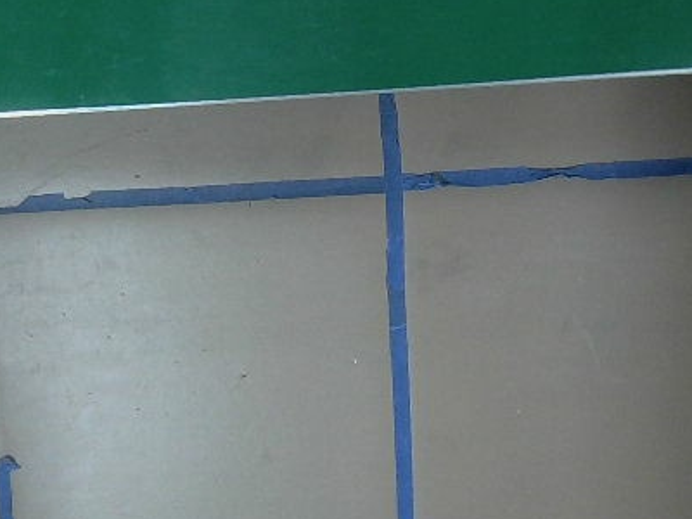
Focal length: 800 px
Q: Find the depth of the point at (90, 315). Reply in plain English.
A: 47 centimeters, roughly.
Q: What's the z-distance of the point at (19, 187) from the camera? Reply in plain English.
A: 46 centimeters or so.
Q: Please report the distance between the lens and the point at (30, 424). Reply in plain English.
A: Around 48 centimeters.
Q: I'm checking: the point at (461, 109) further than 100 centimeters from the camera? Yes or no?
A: No
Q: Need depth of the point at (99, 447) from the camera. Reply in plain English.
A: I'd say 49 centimeters.
